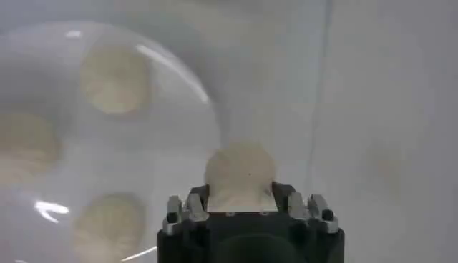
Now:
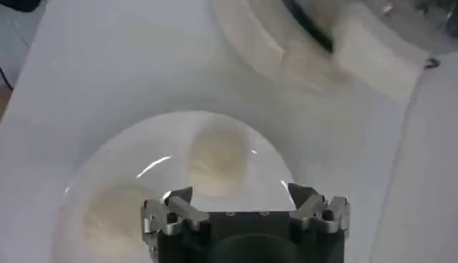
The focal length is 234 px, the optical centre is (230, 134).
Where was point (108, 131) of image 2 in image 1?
out of view
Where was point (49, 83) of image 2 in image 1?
out of view
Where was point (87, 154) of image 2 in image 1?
out of view
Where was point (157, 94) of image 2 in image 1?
[38, 0]
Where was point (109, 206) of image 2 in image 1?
[2, 133]
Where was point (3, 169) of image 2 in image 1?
out of view
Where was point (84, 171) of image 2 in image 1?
out of view
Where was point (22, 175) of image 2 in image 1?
out of view
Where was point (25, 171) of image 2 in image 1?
out of view
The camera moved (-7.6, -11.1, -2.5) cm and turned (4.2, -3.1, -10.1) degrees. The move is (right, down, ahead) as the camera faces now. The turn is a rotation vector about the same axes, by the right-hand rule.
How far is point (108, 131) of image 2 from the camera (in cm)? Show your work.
In image 1: out of view, so can't triangulate
Depth ≈ 28.5 cm
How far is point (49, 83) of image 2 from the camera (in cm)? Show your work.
In image 1: out of view, so can't triangulate
Depth ≈ 26.4 cm
